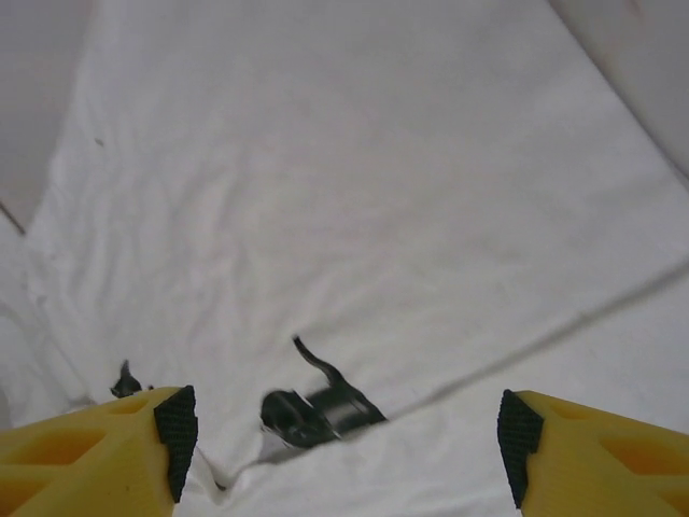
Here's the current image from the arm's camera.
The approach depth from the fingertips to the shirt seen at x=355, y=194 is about 135 mm.
